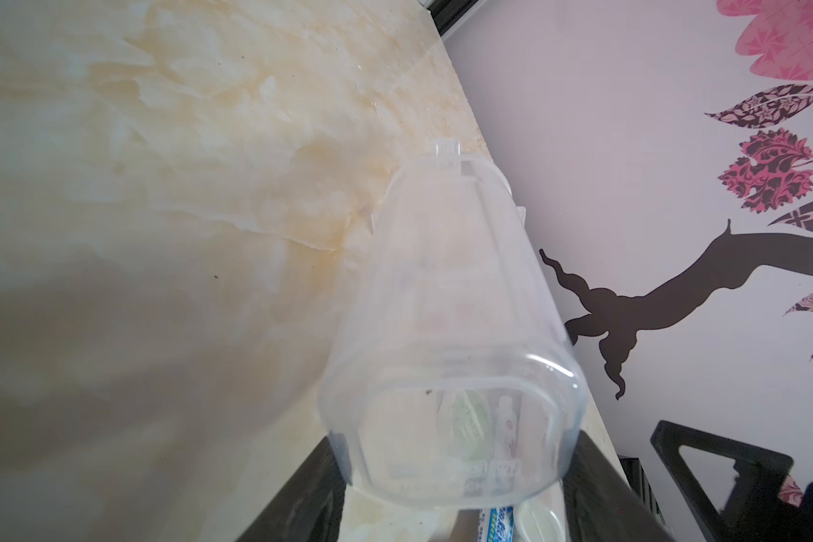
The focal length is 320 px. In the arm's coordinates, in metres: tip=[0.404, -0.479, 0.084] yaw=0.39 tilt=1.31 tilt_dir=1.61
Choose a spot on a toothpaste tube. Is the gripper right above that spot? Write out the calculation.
Toothpaste tube: at (496, 537)
Spot straight below the gripper: (447, 453)
Error right in the image ≈ 0.109 m
Error up in the image ≈ -0.018 m
Image right, in the arm's axes = (cos(yaw), sin(yaw)) = (cos(0.39), sin(0.39)) = (0.925, 0.380)
Image up, in the arm's axes = (-sin(yaw), cos(yaw)) = (-0.380, 0.925)
Move = error right · image right + error up · image up = 0.109 · (0.925, 0.380) + (-0.018) · (-0.380, 0.925) = (0.108, 0.025) m
New position = tip + move = (0.404, -0.479) + (0.108, 0.025) = (0.512, -0.454) m
Length of the move = √(0.108² + 0.025²) = 0.111 m
Lined up (within 0.02 m)? 0.111 ≥ 0.02, so no
